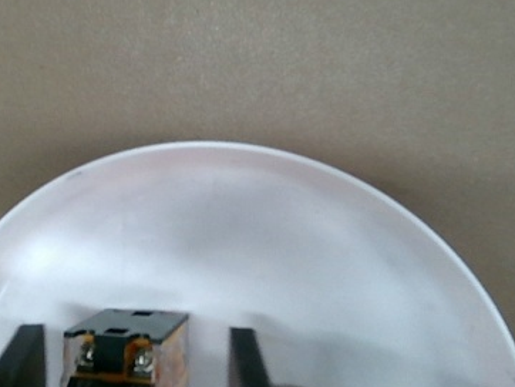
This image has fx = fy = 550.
I need to know whether the small black orange-marked switch at pixel (127, 383) is less than 3 cm from the hand's fingertips. Reply YES or NO.
YES
